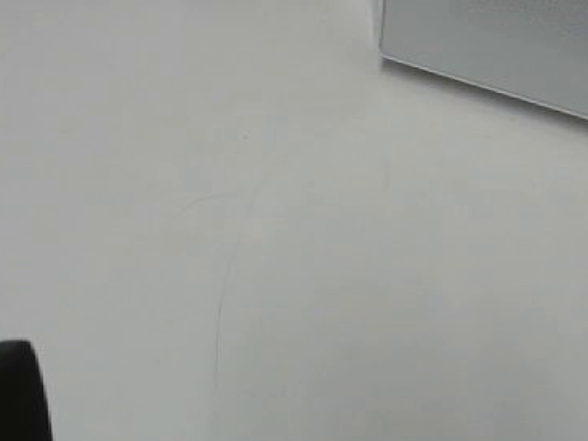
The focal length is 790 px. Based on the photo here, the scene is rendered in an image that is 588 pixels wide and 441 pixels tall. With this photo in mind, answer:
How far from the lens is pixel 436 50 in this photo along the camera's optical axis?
496 mm

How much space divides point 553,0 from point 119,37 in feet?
0.98

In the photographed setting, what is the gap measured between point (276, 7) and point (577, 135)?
0.782 ft

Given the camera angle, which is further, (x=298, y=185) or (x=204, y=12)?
(x=204, y=12)

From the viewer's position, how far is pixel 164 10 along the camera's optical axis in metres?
0.58

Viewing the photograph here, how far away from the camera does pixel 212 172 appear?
484 millimetres

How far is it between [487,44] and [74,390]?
1.000ft

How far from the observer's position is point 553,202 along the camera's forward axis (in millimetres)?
465

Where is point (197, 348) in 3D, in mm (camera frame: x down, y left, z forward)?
(65, 48, 409)

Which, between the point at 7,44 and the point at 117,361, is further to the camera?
the point at 7,44

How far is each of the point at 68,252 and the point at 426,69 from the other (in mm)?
250

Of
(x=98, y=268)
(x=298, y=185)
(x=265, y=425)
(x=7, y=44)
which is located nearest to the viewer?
(x=265, y=425)

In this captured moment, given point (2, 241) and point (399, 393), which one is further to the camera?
point (2, 241)

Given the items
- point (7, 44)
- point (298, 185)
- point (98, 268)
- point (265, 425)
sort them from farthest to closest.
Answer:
point (7, 44) → point (298, 185) → point (98, 268) → point (265, 425)

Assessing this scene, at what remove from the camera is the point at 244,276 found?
1.431 feet

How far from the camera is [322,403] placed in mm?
388

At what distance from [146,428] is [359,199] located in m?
0.18

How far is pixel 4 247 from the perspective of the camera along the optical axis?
451 millimetres

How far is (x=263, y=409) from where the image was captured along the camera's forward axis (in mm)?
387

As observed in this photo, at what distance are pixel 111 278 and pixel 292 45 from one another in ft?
0.72

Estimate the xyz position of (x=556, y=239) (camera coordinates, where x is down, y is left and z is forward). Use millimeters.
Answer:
(11, -152, 447)

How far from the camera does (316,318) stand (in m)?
0.42

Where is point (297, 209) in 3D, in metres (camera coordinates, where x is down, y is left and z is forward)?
(-0.007, -0.002, 0.465)
